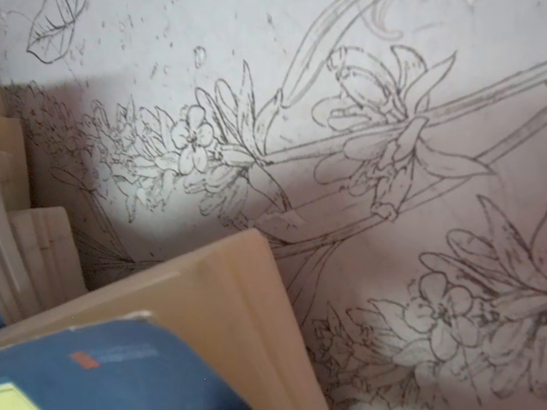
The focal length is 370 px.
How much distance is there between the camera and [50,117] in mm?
198

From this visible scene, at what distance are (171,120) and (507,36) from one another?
4.45 inches

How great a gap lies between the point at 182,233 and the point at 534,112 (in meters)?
0.122

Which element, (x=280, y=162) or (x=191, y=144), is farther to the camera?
(x=191, y=144)

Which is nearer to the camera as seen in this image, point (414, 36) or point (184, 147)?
point (414, 36)

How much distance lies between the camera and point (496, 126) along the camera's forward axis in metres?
0.083

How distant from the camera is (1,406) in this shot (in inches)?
4.96

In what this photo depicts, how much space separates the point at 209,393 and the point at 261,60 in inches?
3.59

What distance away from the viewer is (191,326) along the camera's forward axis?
8.6 centimetres

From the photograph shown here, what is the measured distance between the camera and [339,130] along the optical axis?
108 mm

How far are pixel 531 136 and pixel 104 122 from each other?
0.160m

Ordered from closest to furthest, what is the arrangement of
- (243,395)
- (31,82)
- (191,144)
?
(243,395) < (191,144) < (31,82)

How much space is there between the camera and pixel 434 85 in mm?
91

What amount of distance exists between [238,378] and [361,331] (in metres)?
0.041

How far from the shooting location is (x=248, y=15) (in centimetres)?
12.5

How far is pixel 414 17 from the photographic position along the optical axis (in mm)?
93

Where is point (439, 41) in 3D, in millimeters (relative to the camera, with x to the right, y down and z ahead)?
(41, -38, 90)

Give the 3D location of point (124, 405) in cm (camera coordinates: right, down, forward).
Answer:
(-3.8, 4.9, 10.1)

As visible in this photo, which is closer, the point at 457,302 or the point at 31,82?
the point at 457,302

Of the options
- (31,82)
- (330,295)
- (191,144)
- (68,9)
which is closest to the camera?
(330,295)

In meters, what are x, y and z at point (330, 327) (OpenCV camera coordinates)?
(0.018, 0.036, 0.113)

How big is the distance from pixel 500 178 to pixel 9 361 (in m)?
0.138

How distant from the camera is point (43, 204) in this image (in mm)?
210
